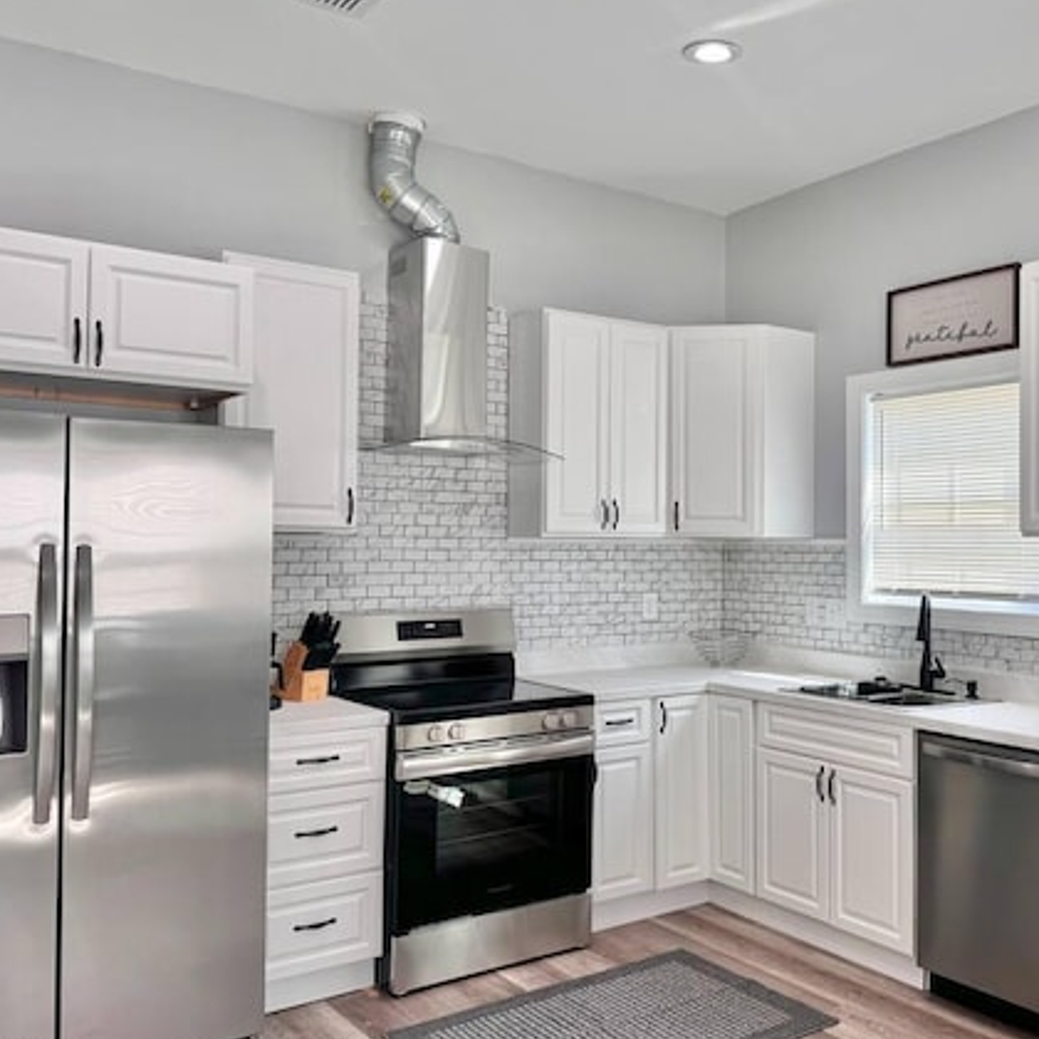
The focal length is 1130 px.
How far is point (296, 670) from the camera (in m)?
3.883
